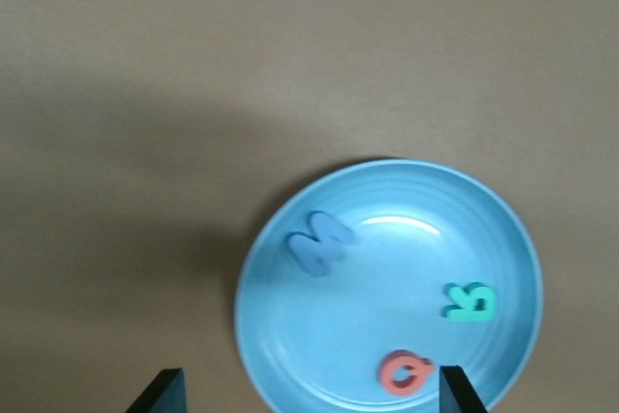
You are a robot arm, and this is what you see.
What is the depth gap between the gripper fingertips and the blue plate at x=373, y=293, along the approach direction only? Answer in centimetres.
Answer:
12.7
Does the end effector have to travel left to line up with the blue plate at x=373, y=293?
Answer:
No
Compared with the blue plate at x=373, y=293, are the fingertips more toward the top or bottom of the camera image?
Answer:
Bottom
